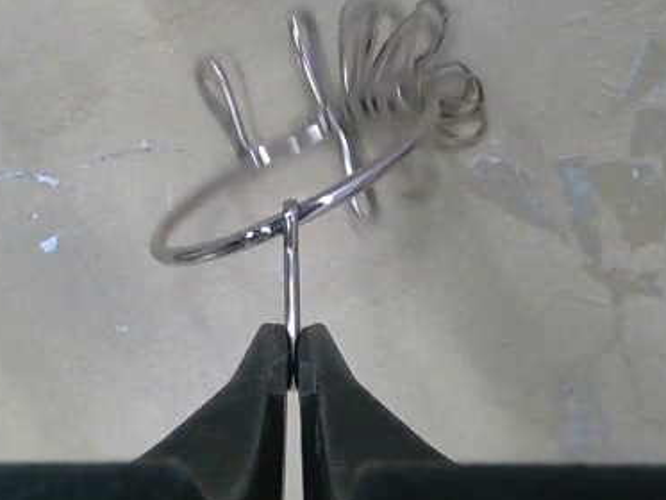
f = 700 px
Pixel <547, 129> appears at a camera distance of 22.1 centimeters.
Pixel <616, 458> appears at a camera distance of 22.6 centimeters.
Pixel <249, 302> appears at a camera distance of 23.2 centimeters.
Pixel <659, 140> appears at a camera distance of 21.9 centimeters.
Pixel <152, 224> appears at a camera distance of 23.3 centimeters.
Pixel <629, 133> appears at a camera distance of 21.9 centimeters.
